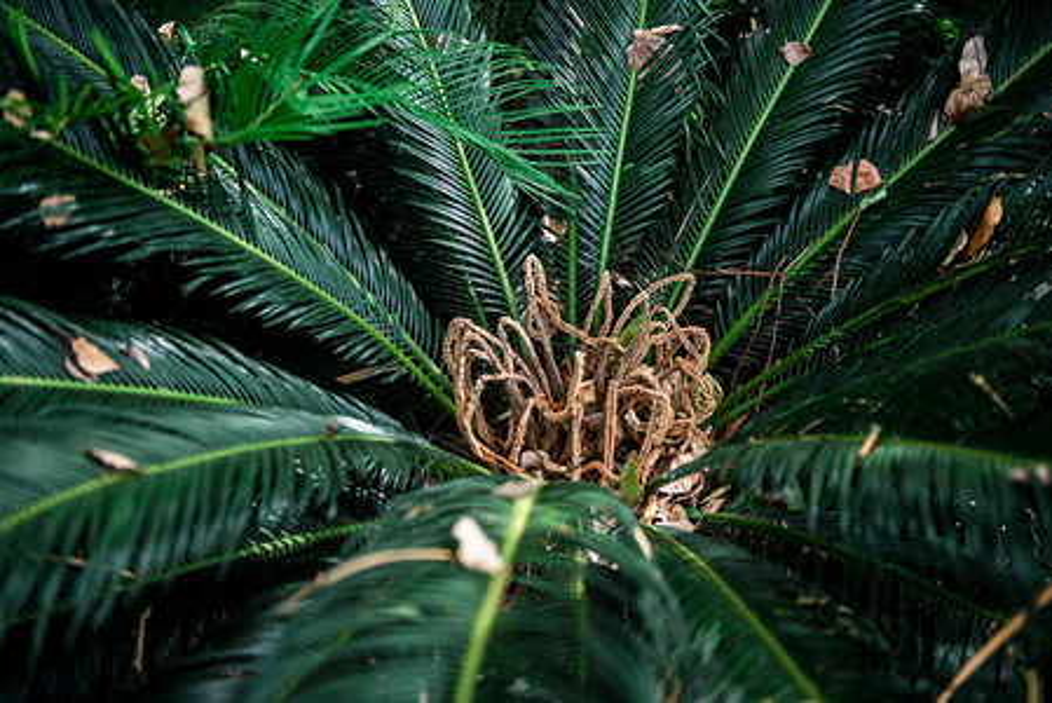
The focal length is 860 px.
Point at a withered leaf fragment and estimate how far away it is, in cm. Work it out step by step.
Position in the image: (195, 108)
Opposite edges: (188, 66), (205, 172)
Size in the image = √((205 - 188)² + (172 - 66)²) = 107 px
Real size ≈ 10.2 cm
Distance = focal length · real size / size in the image = 860 · 10.2 / 107 = 82.0 cm
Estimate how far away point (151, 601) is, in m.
0.826
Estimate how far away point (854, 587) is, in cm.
91.6
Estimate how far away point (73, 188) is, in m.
0.887
